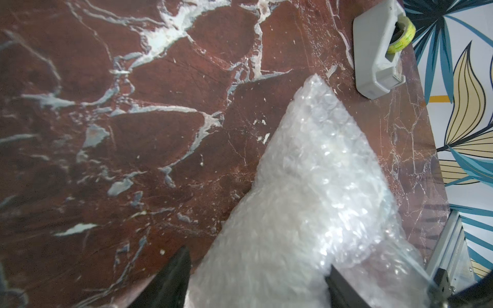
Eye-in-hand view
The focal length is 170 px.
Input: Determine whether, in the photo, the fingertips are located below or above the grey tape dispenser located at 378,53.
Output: The fingertips appear below the grey tape dispenser located at 378,53 in the photo.
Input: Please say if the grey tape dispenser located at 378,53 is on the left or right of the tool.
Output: Right, judging by the image.
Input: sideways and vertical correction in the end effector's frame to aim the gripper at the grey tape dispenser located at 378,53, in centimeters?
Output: Go 18.3 cm right and 9.6 cm up.
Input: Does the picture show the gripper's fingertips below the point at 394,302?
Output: No.
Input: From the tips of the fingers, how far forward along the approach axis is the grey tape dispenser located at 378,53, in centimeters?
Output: 20.7 cm.
